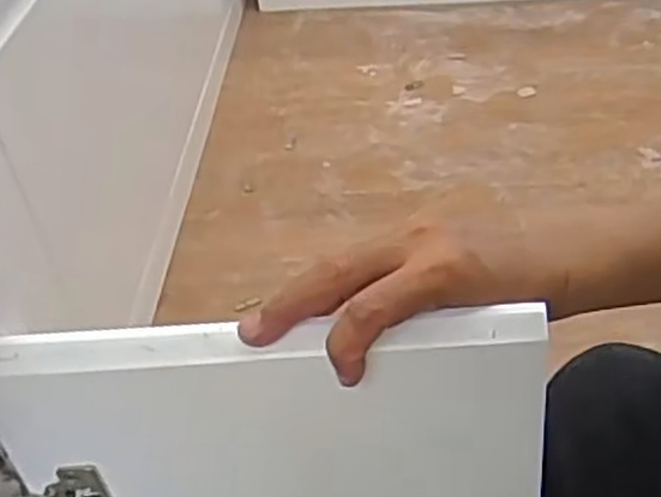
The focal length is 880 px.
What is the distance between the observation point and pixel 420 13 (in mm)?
2203

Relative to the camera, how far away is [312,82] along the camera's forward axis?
6.416 ft

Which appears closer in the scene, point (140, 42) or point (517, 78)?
point (517, 78)

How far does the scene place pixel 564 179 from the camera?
1.582 meters

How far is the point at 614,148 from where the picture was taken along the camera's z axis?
164.9cm

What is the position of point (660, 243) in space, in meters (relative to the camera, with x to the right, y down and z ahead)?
(0.179, -0.004, 0.459)

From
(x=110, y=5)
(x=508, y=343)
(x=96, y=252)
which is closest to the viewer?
(x=508, y=343)

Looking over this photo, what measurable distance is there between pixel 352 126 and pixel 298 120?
117mm

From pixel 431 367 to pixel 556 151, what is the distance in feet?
4.154

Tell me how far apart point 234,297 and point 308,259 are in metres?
0.131

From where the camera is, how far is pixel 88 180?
2414 millimetres

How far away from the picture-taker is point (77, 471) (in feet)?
1.689

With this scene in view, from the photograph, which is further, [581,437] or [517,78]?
[517,78]

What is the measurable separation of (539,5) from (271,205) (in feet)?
3.118

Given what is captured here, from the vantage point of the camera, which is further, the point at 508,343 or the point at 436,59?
the point at 436,59

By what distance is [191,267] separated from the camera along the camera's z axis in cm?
152.0

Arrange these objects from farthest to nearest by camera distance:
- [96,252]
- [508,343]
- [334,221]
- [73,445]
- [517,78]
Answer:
[96,252]
[517,78]
[334,221]
[73,445]
[508,343]

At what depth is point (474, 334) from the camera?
0.443 m

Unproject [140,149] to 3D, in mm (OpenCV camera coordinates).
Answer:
(-488, -256, 2467)

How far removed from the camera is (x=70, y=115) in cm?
232.3

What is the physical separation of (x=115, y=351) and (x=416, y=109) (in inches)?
56.24

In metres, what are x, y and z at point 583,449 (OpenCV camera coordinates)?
(0.159, 0.127, 0.531)

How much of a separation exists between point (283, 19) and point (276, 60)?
0.753 ft
